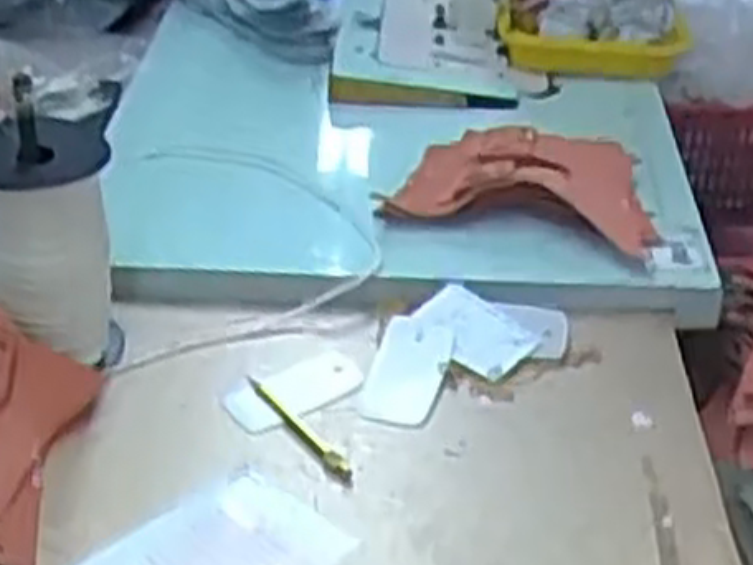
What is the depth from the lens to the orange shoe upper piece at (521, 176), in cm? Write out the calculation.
Edges: (396, 191), (659, 240)
Actual size across the view ≈ 23.0 cm
Apparent size = √((659 − 396)² + (240 − 191)²) = 268 px
Focal length ≈ 1310 px
Depth = focal length × actual size / apparent size = 1310 × 23.0 / 268 = 112.4 cm
